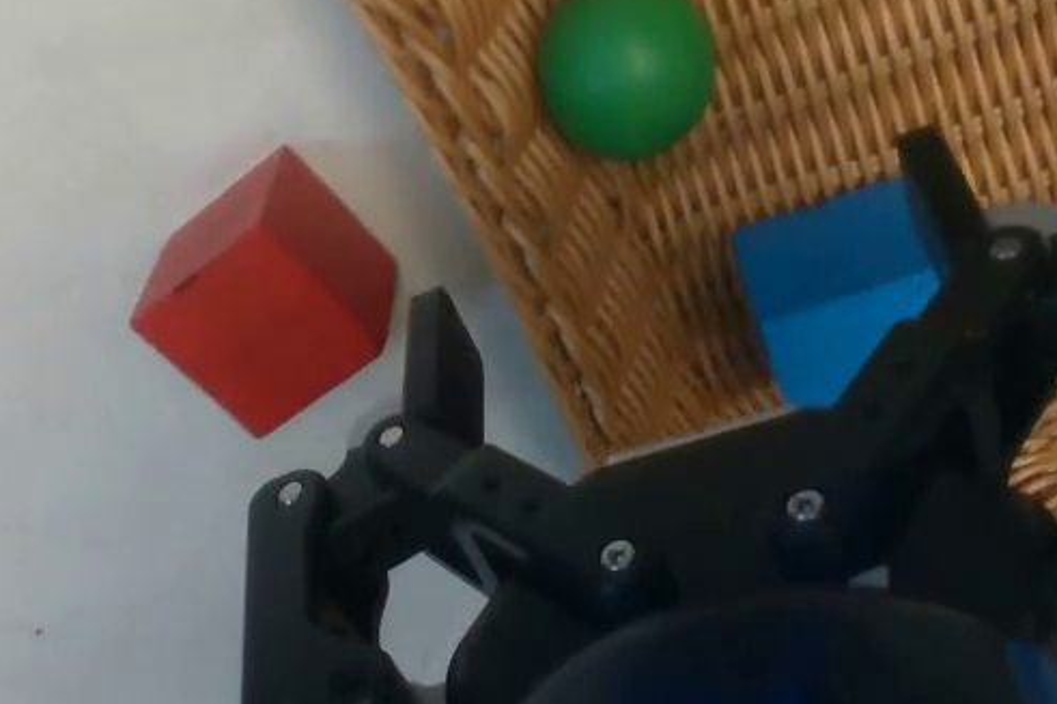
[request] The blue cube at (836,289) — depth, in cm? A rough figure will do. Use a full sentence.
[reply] The range from the camera to the blue cube at (836,289) is 33 cm.
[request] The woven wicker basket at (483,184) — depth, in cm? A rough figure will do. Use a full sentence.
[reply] The range from the camera to the woven wicker basket at (483,184) is 31 cm.
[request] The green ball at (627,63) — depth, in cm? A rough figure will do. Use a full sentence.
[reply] The range from the camera to the green ball at (627,63) is 31 cm.
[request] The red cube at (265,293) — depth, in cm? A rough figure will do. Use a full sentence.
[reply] The range from the camera to the red cube at (265,293) is 34 cm.
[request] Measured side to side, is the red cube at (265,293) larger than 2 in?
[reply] yes
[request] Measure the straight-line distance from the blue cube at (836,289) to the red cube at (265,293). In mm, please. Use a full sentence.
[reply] Taking depth into account, the blue cube at (836,289) and the red cube at (265,293) are 145 mm apart.
